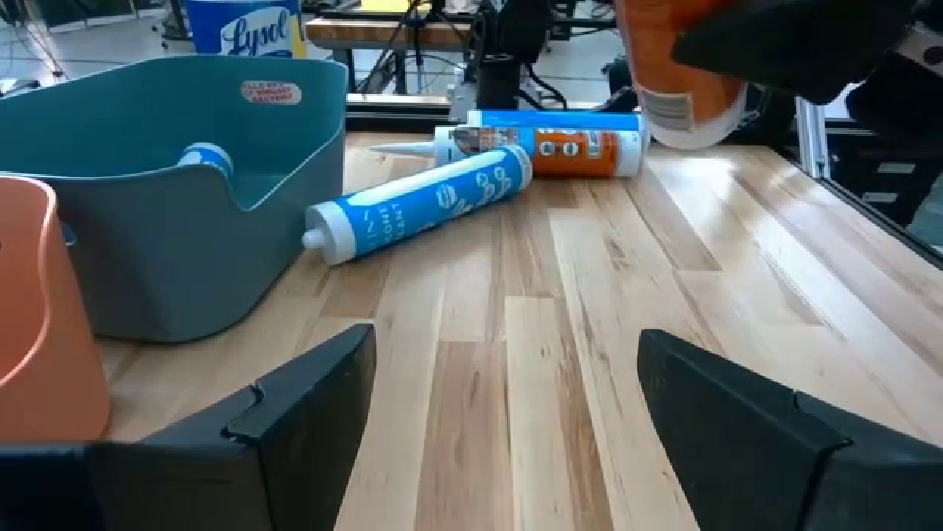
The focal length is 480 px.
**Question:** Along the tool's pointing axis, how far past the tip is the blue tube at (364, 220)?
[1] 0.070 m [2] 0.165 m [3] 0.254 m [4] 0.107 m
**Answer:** 3

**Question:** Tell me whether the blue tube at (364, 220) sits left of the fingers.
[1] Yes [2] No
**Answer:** 1

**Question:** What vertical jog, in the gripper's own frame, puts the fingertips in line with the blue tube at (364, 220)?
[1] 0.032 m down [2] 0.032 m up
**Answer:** 1

